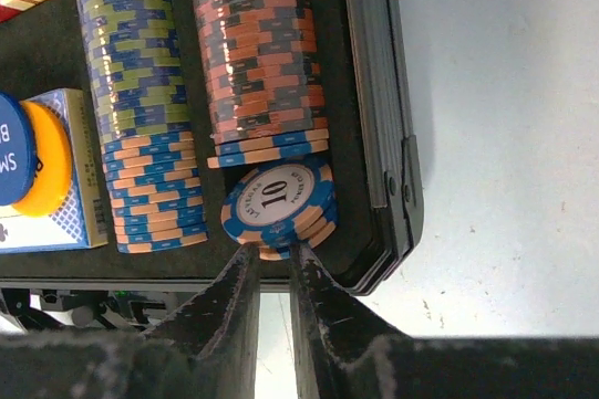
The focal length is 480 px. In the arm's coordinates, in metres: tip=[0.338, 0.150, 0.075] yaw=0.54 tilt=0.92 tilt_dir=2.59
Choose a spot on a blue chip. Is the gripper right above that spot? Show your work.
Blue chip: at (0, 154)
Spot straight below the gripper: (350, 225)
Offset right in the image ≈ -0.126 m
Offset up in the image ≈ 0.030 m
Image right, in the arm's axes = (cos(yaw), sin(yaw)) = (cos(0.54), sin(0.54)) = (0.858, 0.514)
Image up, in the arm's axes = (-sin(yaw), cos(yaw)) = (-0.514, 0.858)
Move = offset right × image right + offset up × image up = -0.126 × (0.858, 0.514) + 0.030 × (-0.514, 0.858) = (-0.124, -0.039) m
Target = tip + move = (0.338, 0.150) + (-0.124, -0.039) = (0.214, 0.111) m
Length of the move = √((-0.124)² + (-0.039)²) = 0.130 m
Lined up (within 0.02 m)? 0.130 ≥ 0.02, so no
